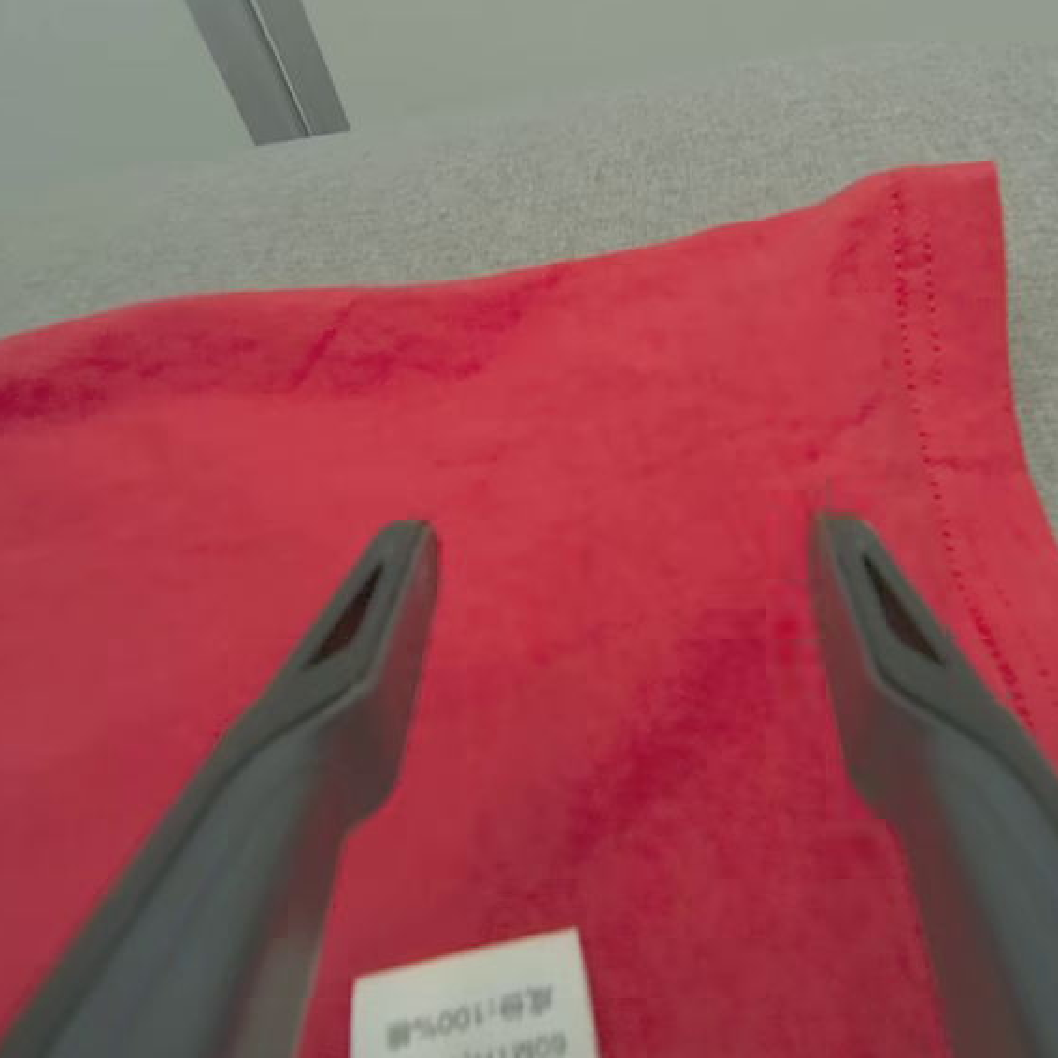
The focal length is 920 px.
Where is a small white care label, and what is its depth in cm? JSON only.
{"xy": [475, 1023], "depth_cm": 10.0}
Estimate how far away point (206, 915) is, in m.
0.061
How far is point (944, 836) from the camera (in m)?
0.070
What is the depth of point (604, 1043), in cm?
9.7
